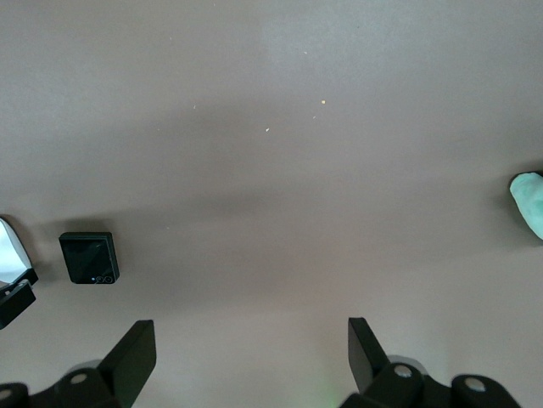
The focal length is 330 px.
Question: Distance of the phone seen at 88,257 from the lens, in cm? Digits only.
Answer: 48.7

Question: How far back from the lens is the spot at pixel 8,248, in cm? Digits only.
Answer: 48.5

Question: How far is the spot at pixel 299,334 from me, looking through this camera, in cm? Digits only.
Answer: 56.1

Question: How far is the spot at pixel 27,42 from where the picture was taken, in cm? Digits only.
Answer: 39.4

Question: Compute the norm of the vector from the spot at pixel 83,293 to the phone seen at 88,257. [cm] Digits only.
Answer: 8.5

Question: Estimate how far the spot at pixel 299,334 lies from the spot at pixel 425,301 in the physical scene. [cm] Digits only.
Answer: 21.5

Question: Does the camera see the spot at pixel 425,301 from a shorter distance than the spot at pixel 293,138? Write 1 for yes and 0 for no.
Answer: 0

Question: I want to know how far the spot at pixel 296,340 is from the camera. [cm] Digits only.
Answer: 56.6

